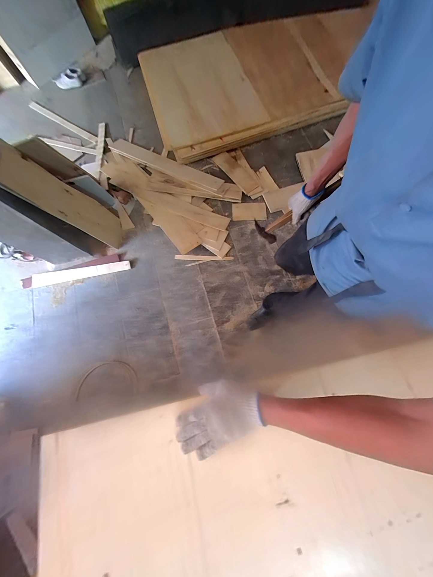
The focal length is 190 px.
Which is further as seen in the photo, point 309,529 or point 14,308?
point 14,308

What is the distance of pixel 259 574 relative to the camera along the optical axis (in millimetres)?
354

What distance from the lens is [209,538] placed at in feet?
1.199

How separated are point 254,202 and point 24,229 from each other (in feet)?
4.703

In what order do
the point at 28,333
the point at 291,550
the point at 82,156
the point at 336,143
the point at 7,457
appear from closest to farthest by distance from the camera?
the point at 291,550, the point at 336,143, the point at 7,457, the point at 28,333, the point at 82,156

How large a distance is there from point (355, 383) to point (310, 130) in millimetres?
1848

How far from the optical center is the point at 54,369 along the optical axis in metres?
1.259

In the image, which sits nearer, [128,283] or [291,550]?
[291,550]

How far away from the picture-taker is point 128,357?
50.25 inches

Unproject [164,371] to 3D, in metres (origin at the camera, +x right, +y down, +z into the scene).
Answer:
(-0.340, 0.537, 1.246)

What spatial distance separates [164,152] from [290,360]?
1.816 meters

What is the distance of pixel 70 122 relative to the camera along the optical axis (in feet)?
6.319

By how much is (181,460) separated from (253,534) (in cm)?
18.4

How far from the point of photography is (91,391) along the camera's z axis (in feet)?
3.956

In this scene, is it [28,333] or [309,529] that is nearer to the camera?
[309,529]

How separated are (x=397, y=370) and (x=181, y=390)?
1.078 m

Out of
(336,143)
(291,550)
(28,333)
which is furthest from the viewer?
(28,333)

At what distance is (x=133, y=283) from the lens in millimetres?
1363

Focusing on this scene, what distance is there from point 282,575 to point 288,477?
0.500 ft

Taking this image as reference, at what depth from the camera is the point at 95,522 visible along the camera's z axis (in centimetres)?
38.1

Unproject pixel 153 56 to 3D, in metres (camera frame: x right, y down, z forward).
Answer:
(-0.506, -1.856, 1.529)

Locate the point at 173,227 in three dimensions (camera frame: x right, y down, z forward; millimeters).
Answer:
(-319, -452, 1418)

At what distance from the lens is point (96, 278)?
4.594 feet
